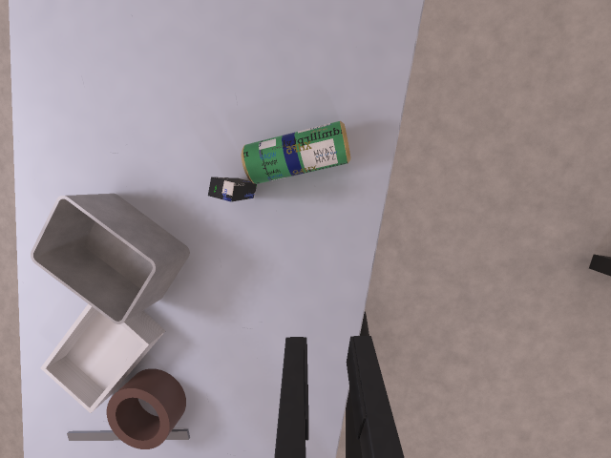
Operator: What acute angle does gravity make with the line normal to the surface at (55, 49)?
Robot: approximately 0°
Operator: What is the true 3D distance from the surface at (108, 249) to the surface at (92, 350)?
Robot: approximately 7.3 inches
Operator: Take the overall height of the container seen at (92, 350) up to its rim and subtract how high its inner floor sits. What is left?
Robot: approximately 1.4 inches
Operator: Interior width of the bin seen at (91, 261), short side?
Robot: approximately 4.0 inches
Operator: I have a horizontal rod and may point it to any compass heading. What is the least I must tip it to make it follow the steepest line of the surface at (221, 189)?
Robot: approximately 0°
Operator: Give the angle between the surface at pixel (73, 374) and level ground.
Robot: approximately 90°
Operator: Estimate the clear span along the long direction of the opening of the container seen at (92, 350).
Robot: approximately 6.4 inches
